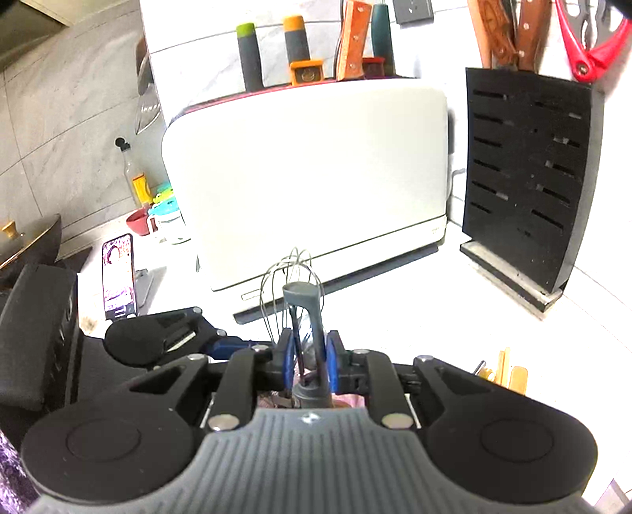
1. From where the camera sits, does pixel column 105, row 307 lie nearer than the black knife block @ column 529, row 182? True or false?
false
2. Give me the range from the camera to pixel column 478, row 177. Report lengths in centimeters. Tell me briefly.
It's roughly 31 cm from the lens.
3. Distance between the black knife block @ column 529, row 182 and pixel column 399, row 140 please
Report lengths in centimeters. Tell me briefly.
About 17 cm, straight-line.
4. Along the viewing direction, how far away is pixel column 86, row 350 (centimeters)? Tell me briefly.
13 cm, roughly.
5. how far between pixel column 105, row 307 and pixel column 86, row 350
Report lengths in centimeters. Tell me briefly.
Best guess: 37 cm.
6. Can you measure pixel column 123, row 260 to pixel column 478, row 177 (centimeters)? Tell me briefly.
Around 56 cm, point to point.
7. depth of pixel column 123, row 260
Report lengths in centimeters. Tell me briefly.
Around 45 cm.
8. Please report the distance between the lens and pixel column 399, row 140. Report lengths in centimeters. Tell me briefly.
Depth: 34 cm.
